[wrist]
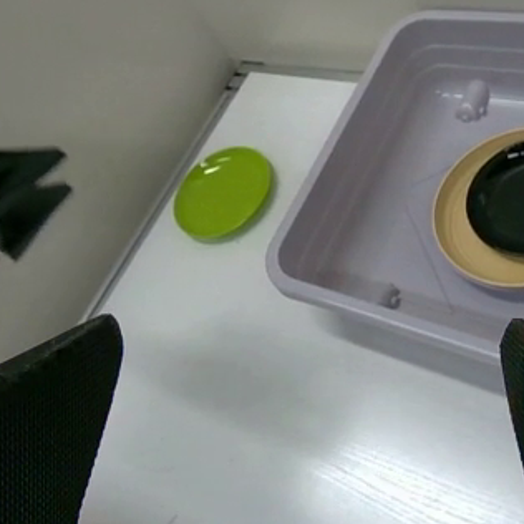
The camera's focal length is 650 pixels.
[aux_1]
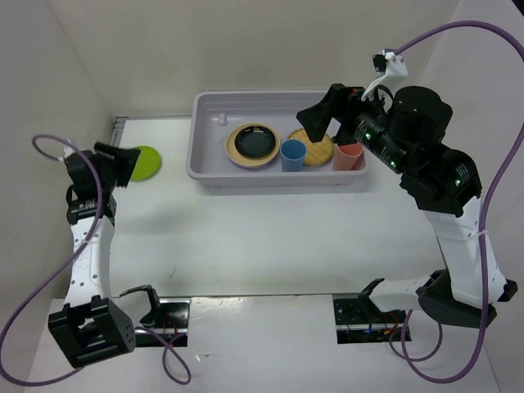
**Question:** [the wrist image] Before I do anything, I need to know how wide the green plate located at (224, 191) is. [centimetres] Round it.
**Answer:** 15 cm.

